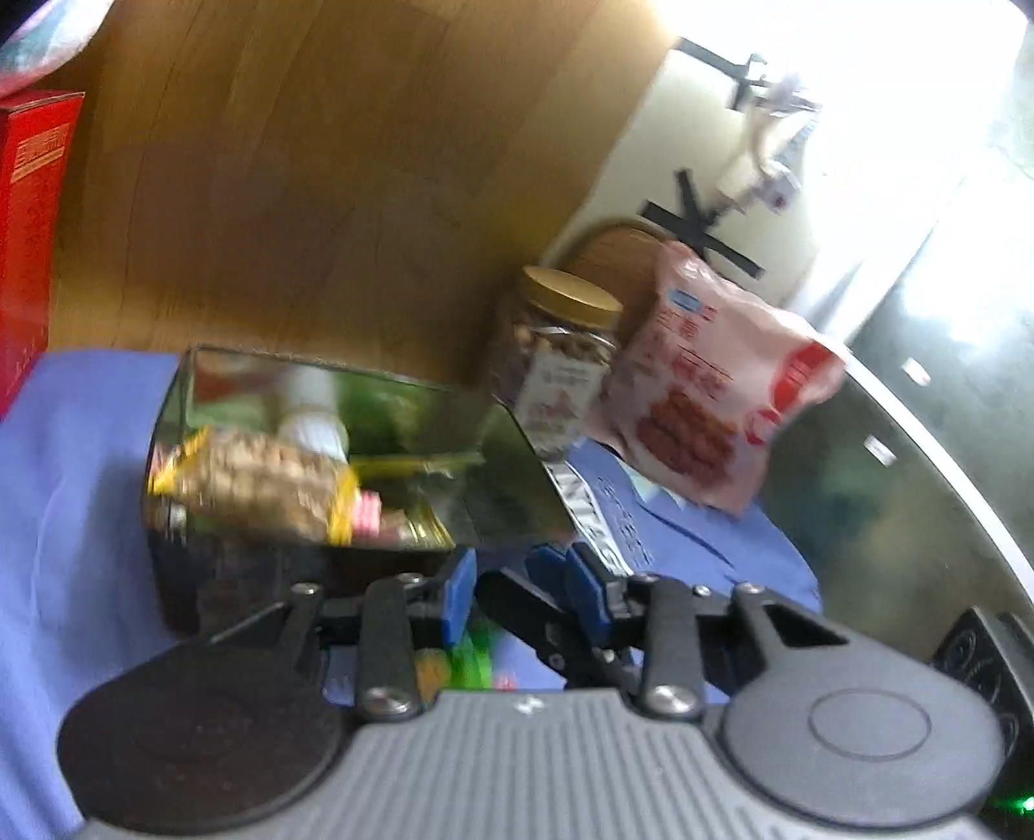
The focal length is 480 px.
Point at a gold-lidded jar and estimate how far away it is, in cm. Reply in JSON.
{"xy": [554, 348], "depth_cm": 37.0}
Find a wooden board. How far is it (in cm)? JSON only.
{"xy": [335, 179], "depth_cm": 28.5}
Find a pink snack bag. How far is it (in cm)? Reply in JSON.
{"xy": [719, 369], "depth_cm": 43.6}
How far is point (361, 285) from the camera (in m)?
0.36
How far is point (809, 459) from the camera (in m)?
0.59
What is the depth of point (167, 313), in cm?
29.1
